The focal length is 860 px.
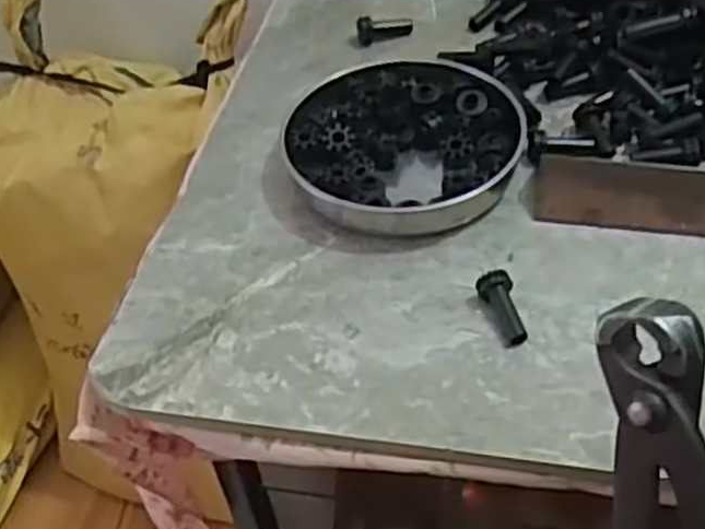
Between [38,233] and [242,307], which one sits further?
[38,233]

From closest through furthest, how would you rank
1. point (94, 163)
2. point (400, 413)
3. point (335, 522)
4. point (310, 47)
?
point (400, 413) → point (310, 47) → point (94, 163) → point (335, 522)

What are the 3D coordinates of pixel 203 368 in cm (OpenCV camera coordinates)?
(-7.3, 5.1, 42.8)

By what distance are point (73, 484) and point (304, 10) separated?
89.1 cm

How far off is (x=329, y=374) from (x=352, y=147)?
150 mm

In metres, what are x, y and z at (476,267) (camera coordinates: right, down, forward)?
(0.066, 0.001, 0.458)

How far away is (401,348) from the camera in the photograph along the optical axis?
16.73 inches

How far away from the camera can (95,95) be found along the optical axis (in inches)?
37.49

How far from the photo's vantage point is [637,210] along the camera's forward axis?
1.512 feet

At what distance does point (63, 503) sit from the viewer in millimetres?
1263

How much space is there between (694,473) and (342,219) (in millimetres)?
301

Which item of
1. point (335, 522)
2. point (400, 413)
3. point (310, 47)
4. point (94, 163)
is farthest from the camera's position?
point (335, 522)

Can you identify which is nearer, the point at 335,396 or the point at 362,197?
the point at 335,396

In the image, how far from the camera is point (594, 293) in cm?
43.9

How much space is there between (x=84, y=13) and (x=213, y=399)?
947 mm

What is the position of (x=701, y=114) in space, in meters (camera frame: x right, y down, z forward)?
(0.204, -0.088, 0.495)

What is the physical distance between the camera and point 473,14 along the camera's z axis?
61.7 cm

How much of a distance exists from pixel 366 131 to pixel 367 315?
125 mm

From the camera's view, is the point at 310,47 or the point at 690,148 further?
the point at 310,47

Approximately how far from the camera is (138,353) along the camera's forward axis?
1.439ft

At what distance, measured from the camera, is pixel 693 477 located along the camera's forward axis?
0.209 m

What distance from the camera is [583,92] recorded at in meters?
0.537

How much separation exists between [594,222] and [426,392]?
0.469 feet
